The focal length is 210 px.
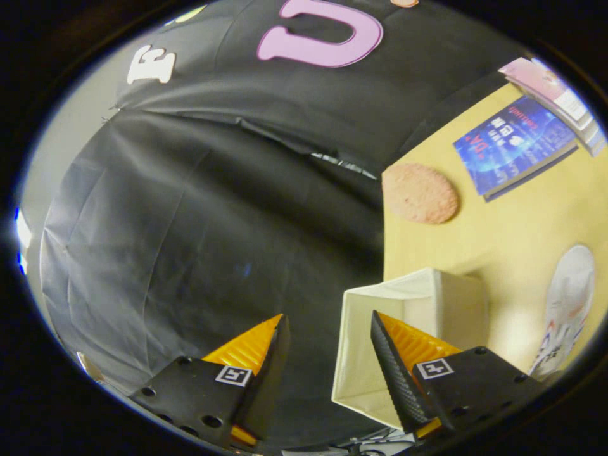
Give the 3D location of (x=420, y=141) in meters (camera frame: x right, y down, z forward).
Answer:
(0.380, -0.343, 0.563)

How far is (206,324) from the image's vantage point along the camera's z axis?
433 millimetres

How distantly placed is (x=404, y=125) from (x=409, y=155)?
0.12m

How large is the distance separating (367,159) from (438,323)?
679mm

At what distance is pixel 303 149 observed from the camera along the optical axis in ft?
2.27

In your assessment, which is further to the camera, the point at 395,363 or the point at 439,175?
the point at 439,175

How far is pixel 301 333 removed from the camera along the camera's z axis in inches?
19.81

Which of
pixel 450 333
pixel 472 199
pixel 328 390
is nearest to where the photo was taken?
pixel 450 333

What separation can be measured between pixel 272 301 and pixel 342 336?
0.849 feet

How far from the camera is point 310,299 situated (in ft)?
1.78

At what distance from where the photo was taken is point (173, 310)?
16.59 inches

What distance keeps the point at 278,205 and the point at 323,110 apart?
0.37 metres

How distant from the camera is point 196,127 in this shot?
610 millimetres

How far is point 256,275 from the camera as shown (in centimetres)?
52.2

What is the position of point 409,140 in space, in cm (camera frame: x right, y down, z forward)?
(34.3, -34.4, 57.7)

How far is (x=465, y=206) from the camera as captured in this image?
0.32 metres

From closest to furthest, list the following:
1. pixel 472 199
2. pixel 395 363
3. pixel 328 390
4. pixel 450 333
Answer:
pixel 395 363, pixel 450 333, pixel 472 199, pixel 328 390

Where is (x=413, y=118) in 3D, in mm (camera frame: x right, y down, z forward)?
(327, -406, 501)

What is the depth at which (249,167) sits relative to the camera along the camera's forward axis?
2.071 feet

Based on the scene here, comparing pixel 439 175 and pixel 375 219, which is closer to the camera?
pixel 439 175

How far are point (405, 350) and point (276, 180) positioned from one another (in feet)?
2.06

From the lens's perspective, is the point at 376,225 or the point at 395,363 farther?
the point at 376,225

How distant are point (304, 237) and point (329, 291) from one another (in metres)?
0.19
